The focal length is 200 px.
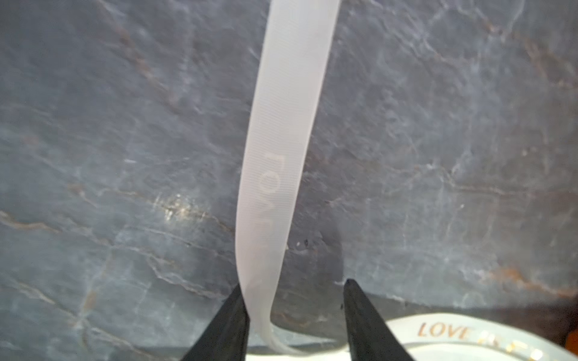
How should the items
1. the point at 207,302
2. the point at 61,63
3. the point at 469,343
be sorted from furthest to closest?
the point at 469,343, the point at 207,302, the point at 61,63

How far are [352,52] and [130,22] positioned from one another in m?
0.083

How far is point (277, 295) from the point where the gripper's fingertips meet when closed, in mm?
10

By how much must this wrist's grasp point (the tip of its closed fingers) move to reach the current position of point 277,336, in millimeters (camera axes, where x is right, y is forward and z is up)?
(-7, 11, -26)

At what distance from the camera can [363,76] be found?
0.280 ft

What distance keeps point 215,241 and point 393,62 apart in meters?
0.106

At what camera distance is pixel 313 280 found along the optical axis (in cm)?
10.1

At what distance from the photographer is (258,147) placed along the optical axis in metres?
0.085

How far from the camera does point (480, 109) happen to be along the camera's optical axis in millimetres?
95

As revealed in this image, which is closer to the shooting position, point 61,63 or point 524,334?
point 61,63

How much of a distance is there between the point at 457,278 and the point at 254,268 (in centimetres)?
11.1

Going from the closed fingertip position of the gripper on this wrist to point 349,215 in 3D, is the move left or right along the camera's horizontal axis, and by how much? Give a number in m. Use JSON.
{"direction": "right", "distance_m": 0.028}

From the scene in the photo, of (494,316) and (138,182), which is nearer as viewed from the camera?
(138,182)

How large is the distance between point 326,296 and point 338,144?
7.2cm

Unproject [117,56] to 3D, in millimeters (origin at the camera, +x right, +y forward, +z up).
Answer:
(-63, 74, 41)

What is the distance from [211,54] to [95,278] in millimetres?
101

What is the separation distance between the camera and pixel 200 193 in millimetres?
86

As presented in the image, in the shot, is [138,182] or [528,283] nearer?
[138,182]

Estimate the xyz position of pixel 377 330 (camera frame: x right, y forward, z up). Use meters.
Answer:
(0.027, 0.065, -0.046)

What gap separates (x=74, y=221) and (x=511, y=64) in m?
0.200

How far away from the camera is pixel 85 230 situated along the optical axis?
84mm

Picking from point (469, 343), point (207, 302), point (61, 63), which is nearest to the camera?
point (61, 63)

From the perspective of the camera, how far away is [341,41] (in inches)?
3.22

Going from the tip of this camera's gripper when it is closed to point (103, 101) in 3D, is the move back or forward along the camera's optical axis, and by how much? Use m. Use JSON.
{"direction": "back", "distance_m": 0.018}

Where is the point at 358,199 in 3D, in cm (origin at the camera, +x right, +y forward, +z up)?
(3.1, 9.6, -0.9)

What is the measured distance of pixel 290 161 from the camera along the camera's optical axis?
8.8cm

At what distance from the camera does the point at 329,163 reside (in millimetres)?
91
